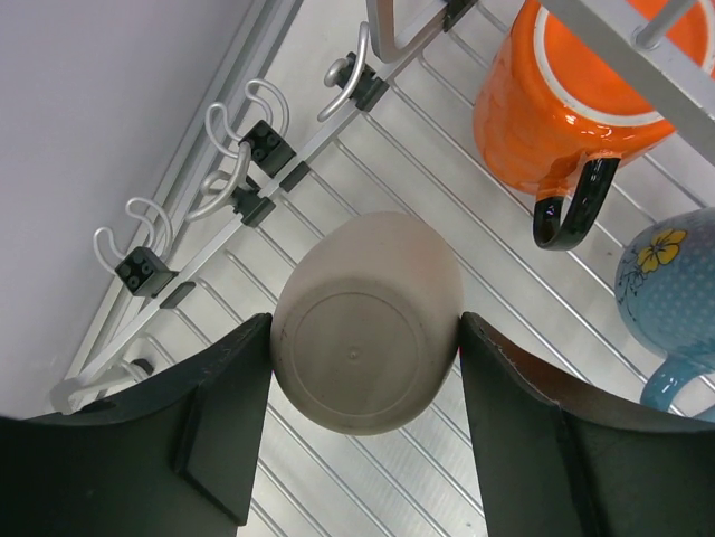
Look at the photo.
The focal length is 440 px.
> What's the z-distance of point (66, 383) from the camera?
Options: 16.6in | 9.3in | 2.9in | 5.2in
9.3in
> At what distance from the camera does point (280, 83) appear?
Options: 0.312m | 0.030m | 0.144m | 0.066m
0.312m
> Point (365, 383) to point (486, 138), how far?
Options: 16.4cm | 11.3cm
16.4cm
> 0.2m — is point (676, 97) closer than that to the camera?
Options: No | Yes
Yes
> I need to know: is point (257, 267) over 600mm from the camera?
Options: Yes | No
No
